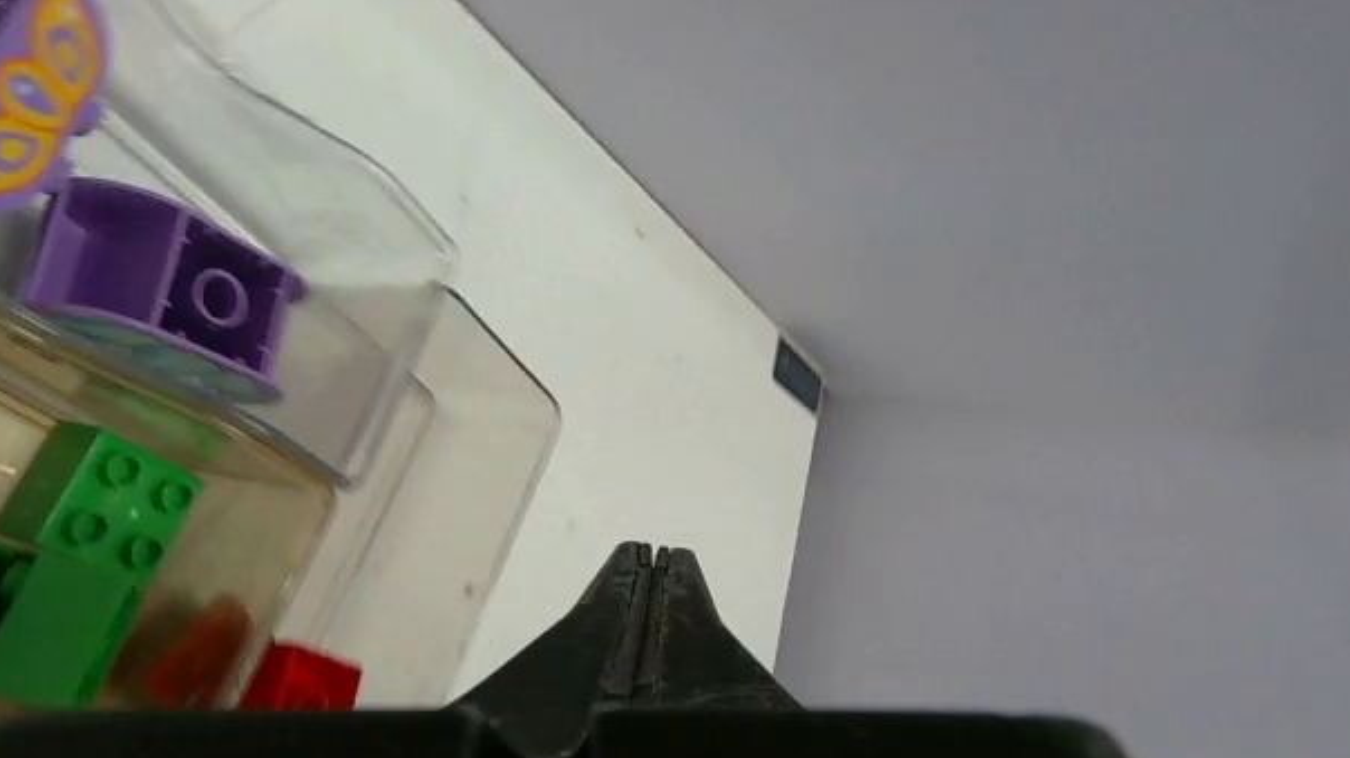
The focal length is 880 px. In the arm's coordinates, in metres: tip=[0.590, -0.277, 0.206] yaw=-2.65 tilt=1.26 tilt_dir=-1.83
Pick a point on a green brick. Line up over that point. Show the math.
Green brick: at (94, 499)
Where the gripper would land: (134, 510)
Error right in the image: about -0.008 m
Error up in the image: about 0.003 m
Image right, in the arm's axes = (cos(yaw), sin(yaw)) = (cos(-2.65), sin(-2.65)) = (-0.882, -0.472)
Image up, in the arm's axes = (-sin(yaw), cos(yaw)) = (0.472, -0.882)
Move = error right * image right + error up * image up = -0.008 * (-0.882, -0.472) + 0.003 * (0.472, -0.882) = (0.008, 0.001) m
Goal = tip + move = (0.590, -0.277) + (0.008, 0.001) = (0.598, -0.276) m
Length of the move = sqrt(0.008^2 + 0.001^2) = 0.008 m
Lined up before moving (within 0.02 m)? 0.008 < 0.02, so yes
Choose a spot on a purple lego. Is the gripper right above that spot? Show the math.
Purple lego: at (135, 271)
Where the gripper would land: (134, 510)
Error right in the image: about -0.009 m
Error up in the image: about 0.055 m
Image right, in the arm's axes = (cos(yaw), sin(yaw)) = (cos(-2.65), sin(-2.65)) = (-0.882, -0.472)
Image up, in the arm's axes = (-sin(yaw), cos(yaw)) = (0.472, -0.882)
Move = error right * image right + error up * image up = -0.009 * (-0.882, -0.472) + 0.055 * (0.472, -0.882) = (0.034, -0.044) m
Goal = tip + move = (0.590, -0.277) + (0.034, -0.044) = (0.624, -0.321) m
Length of the move = sqrt(0.034^2 + (-0.044)^2) = 0.056 m
Lined up (within 0.02 m)? 0.056 >= 0.02, so no
